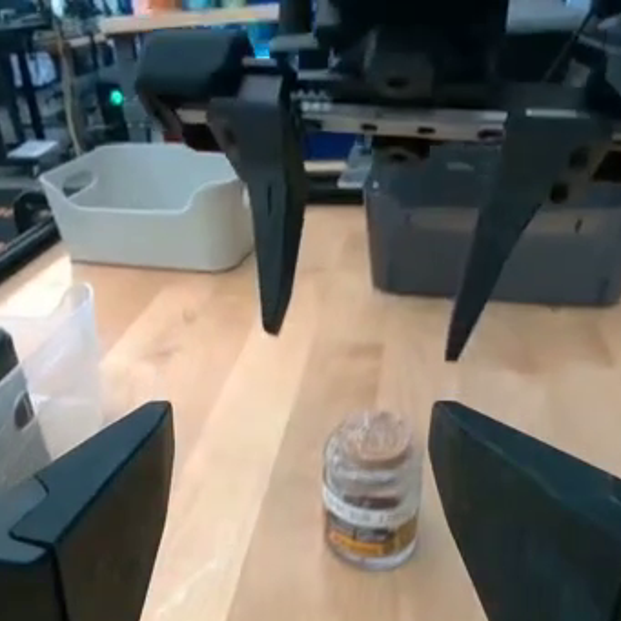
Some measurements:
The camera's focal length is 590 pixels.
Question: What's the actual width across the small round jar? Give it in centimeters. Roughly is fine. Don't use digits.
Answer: four centimetres

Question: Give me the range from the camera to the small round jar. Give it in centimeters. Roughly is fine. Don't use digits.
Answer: twenty-three centimetres

